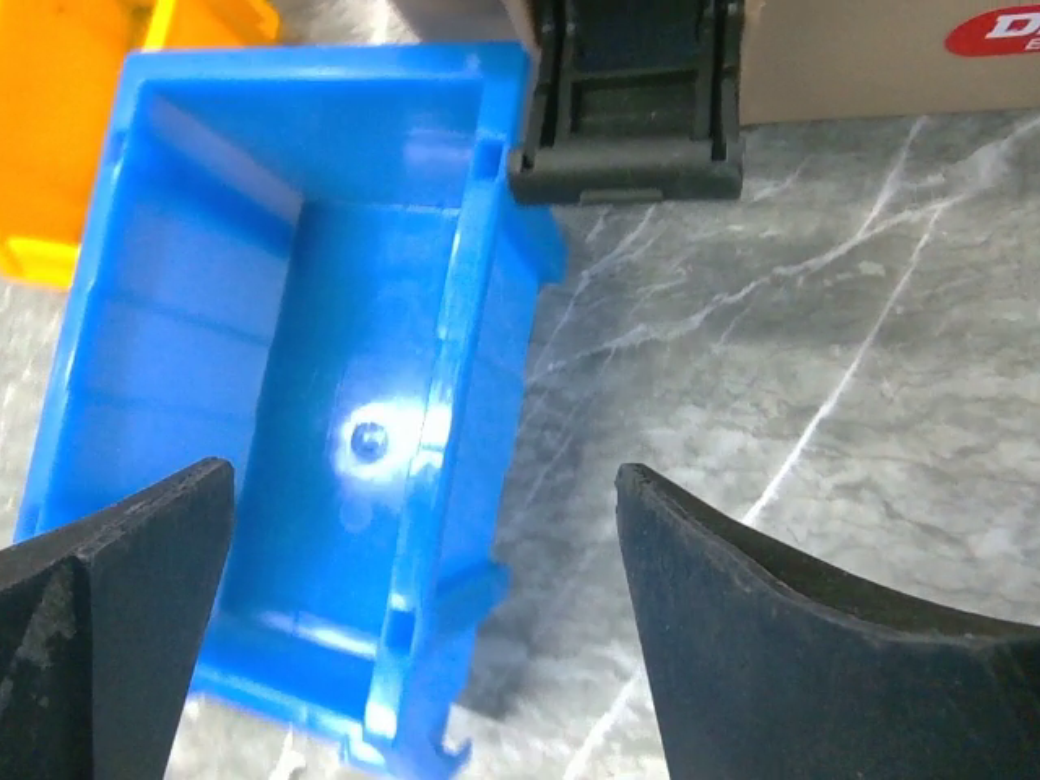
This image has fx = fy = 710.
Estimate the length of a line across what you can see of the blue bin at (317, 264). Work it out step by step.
Actual span ≈ 24.0 cm
Opposite edges: (230, 699), (377, 47)
Span in the image = sqrt((377 - 230)^2 + (699 - 47)^2) = 668 px
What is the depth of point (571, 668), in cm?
28.4
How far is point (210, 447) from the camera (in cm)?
31.4
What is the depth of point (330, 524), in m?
0.325
